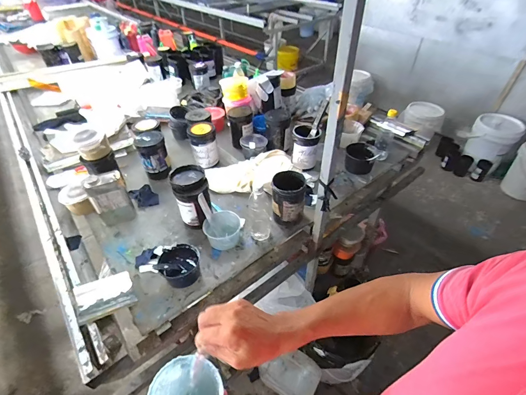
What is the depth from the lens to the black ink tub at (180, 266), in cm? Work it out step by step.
Edge pixels: (154, 266), (199, 266)
Real span across the view ≈ 12.9 cm
Span in pixels = 199 - 154 = 45 px
Focal length ≈ 290 px
Depth = focal length · real span / span in pixels = 290 · 12.9 / 45 = 83.1 cm
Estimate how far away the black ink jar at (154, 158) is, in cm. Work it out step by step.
Edge pixels: (147, 131), (158, 180)
Real span across the view ≈ 20.1 cm
Span in pixels = √((158 - 147)² + (180 - 131)²) = 50 px
Depth = focal length · real span / span in pixels = 290 · 20.1 / 50 = 116.6 cm
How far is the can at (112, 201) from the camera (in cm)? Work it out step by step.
Edge pixels: (99, 174), (119, 223)
Real span across the view ≈ 17.6 cm
Span in pixels = √((119 - 99)² + (223 - 174)²) = 53 px
Depth = focal length · real span / span in pixels = 290 · 17.6 / 53 = 96.3 cm
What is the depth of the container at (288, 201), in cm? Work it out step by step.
Edge pixels: (288, 170), (289, 225)
Real span across the view ≈ 17.9 cm
Span in pixels = √((289 - 288)² + (225 - 170)²) = 55 px
Depth = focal length · real span / span in pixels = 290 · 17.9 / 55 = 94.4 cm
